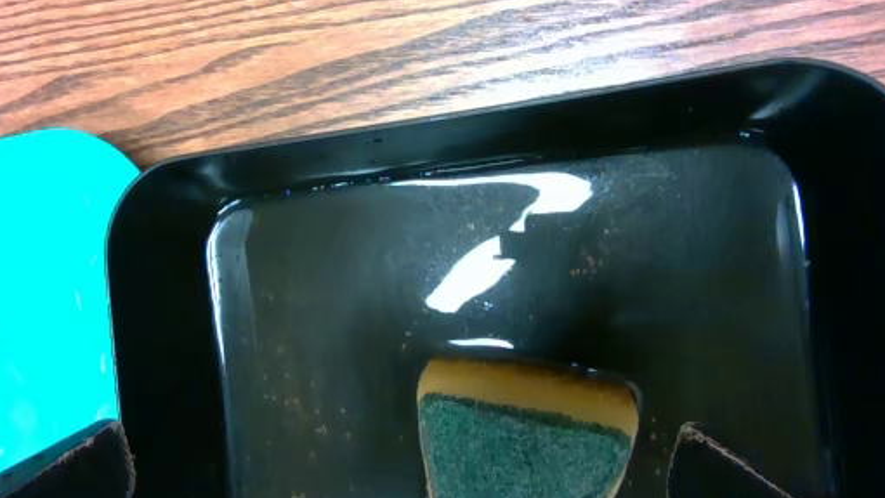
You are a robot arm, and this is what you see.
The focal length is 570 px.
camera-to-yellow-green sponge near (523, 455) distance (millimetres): 134
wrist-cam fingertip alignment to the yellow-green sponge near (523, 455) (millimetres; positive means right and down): [30, 30]
